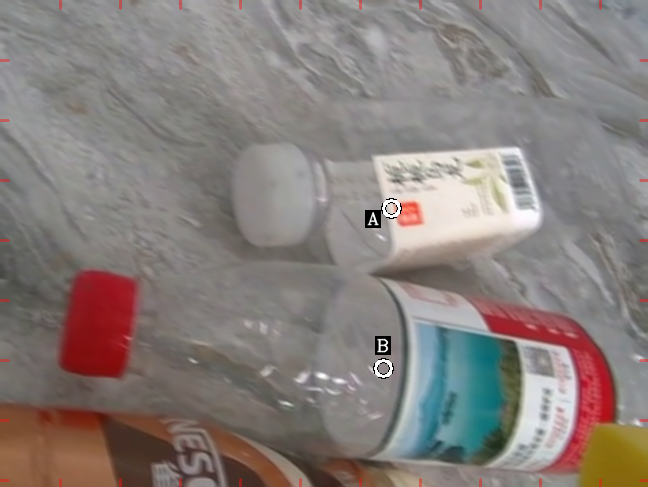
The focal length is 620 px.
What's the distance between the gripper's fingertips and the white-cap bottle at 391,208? About 15.6 centimeters
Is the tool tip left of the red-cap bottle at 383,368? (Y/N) Y
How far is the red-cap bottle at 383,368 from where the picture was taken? About 18.8 centimeters
